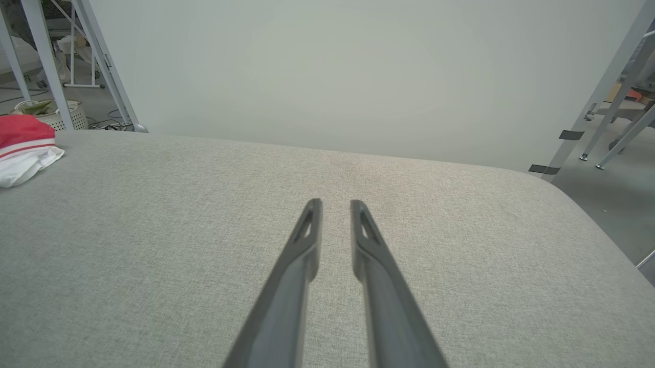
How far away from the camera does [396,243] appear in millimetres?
279

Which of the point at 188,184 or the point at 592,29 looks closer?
the point at 188,184

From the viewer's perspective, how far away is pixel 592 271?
0.870ft

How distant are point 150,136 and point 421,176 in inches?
20.57

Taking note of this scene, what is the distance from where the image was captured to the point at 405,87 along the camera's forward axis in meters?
0.550

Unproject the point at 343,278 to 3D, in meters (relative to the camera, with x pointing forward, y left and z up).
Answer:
(0.243, -0.016, -0.093)

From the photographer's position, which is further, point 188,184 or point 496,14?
point 496,14

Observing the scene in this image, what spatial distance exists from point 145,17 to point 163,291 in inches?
26.96

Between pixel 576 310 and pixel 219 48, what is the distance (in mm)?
763

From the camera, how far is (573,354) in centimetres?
19.6

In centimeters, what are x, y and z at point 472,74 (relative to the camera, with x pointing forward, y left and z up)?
(50.5, -30.0, 22.2)

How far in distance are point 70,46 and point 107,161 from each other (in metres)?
2.481

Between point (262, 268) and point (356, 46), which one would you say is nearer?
point (262, 268)

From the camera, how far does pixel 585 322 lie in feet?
0.716

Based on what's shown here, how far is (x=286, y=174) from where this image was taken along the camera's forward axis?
382mm

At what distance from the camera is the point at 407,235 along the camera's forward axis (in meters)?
0.291

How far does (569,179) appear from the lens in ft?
3.965
